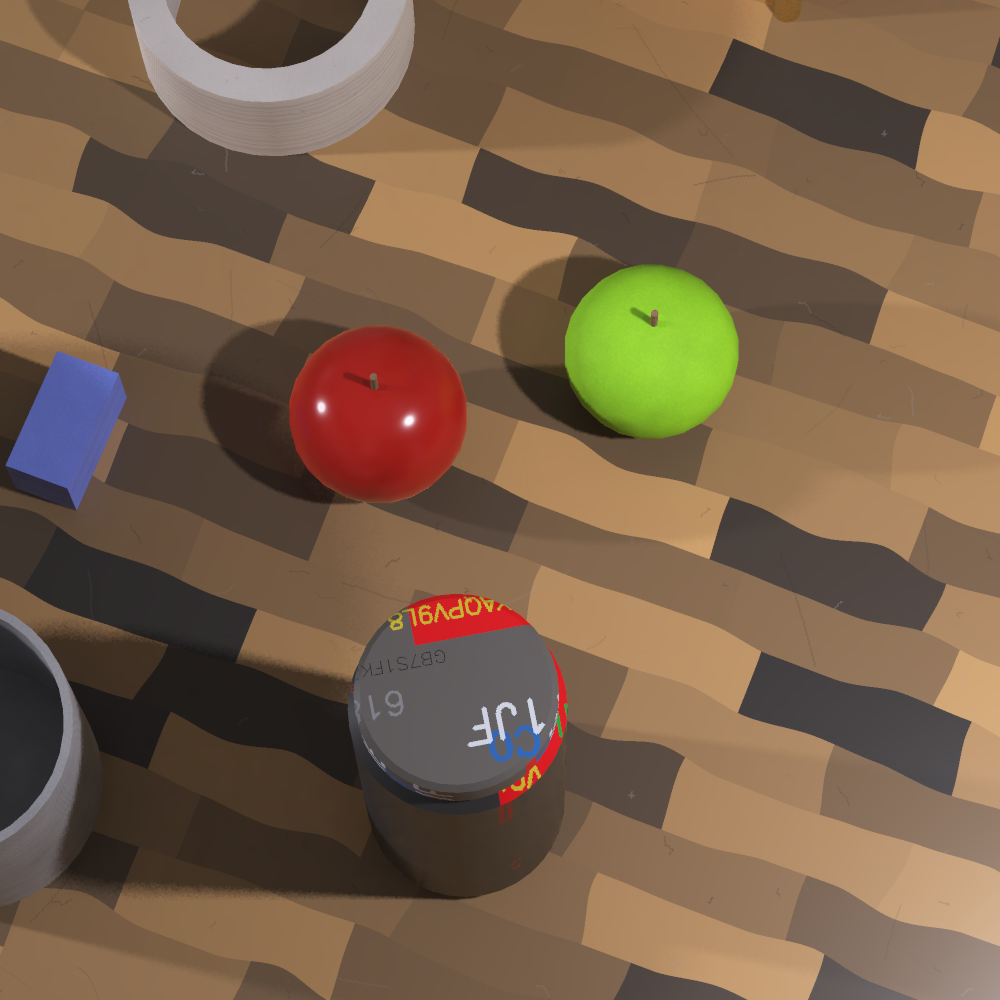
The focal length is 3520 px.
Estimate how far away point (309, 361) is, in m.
1.218
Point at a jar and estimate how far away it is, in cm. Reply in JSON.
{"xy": [460, 743], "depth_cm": 106.2}
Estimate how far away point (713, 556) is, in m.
1.239
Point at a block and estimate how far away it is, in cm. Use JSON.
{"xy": [66, 430], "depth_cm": 122.9}
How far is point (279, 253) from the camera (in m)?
1.276
